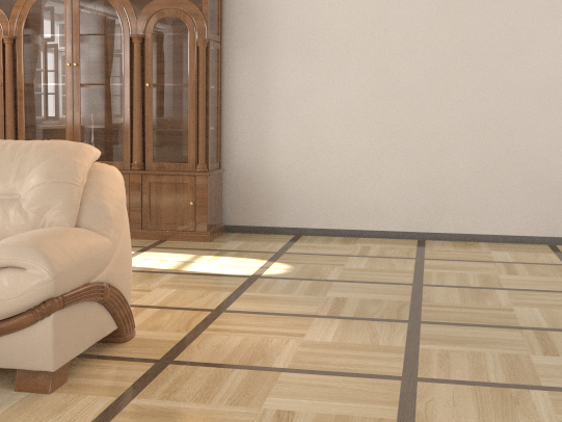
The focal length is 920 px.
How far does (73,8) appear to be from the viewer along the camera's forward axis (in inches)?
285

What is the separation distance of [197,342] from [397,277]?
2.06m

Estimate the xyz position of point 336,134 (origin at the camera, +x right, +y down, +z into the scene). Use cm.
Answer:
(45, -62, 759)

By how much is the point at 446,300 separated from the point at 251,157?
297 cm

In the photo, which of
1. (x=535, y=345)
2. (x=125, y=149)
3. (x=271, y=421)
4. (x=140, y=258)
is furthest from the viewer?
(x=125, y=149)

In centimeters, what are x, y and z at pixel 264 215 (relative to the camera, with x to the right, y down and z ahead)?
(-14, 4, 776)

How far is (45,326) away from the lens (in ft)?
10.9

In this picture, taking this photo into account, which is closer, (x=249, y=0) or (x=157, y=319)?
(x=157, y=319)

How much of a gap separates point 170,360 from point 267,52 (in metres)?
4.26

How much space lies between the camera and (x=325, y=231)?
303 inches

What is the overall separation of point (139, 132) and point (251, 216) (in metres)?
1.22

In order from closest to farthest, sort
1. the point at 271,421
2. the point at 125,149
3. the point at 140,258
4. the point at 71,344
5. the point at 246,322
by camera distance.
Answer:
the point at 271,421 < the point at 71,344 < the point at 246,322 < the point at 140,258 < the point at 125,149

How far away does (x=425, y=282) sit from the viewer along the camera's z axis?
5.70 metres

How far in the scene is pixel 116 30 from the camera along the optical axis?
23.7 feet

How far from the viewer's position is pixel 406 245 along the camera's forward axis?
7.21 m

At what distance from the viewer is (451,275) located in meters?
5.93

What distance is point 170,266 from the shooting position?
6082mm

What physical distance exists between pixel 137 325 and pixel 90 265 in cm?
87

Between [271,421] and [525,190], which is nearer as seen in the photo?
[271,421]

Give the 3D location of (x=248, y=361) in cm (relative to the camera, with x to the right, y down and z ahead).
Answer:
(-14, 63, 384)

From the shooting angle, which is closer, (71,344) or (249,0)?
(71,344)

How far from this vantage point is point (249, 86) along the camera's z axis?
7.66 meters

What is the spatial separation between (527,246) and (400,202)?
104 centimetres
